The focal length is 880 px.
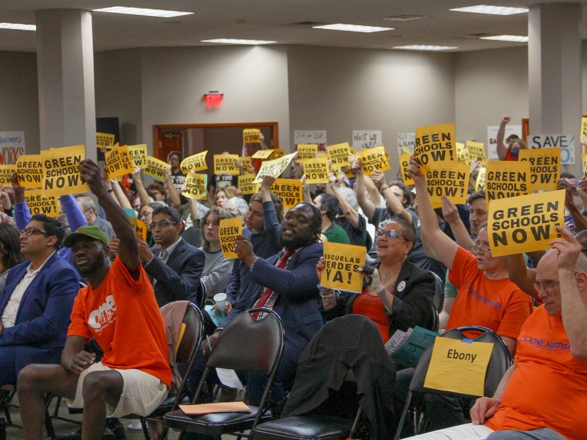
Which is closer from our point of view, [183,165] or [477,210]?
[477,210]

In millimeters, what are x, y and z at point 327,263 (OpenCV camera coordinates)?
(185, 239, 4883)

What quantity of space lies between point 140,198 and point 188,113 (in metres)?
5.43

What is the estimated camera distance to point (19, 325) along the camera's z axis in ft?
17.6

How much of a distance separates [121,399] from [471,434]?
188 centimetres

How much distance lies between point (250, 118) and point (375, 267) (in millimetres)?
11015

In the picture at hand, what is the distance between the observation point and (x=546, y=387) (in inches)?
141

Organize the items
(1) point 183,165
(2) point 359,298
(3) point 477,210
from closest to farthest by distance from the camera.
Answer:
(2) point 359,298, (3) point 477,210, (1) point 183,165

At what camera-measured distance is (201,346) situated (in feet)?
19.4

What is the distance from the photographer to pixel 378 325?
490cm

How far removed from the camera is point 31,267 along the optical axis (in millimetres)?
5692

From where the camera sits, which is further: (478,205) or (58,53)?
(58,53)

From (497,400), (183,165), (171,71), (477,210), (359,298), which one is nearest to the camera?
(497,400)

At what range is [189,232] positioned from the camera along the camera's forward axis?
8.34 meters

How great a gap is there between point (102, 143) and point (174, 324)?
7067 mm

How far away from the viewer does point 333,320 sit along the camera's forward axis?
4.55m

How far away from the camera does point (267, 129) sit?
1609 cm

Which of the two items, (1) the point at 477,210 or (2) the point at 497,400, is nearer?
(2) the point at 497,400

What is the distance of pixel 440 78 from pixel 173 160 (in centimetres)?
756

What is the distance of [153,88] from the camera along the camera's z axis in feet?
51.0

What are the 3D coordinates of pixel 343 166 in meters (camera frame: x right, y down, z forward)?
(0.57, -0.61, 10.00)

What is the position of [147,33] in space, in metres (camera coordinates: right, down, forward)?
(-2.27, -2.90, 13.63)

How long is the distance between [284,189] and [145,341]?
300 centimetres
